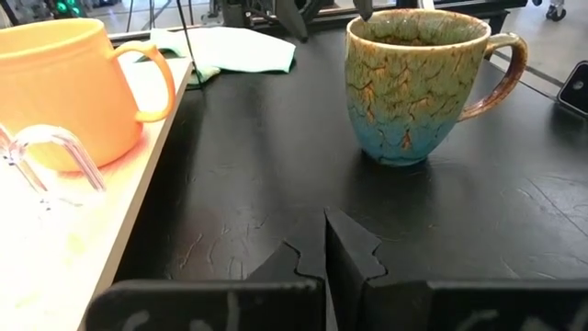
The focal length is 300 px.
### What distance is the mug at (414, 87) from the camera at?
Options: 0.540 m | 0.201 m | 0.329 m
0.201 m

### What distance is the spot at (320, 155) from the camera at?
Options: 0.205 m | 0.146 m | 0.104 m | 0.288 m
0.288 m

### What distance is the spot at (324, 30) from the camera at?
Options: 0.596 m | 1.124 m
0.596 m

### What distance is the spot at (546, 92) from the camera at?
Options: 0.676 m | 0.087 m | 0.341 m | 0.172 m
0.341 m

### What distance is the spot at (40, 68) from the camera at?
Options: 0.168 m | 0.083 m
0.168 m

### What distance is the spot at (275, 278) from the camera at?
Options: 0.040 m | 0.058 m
0.058 m

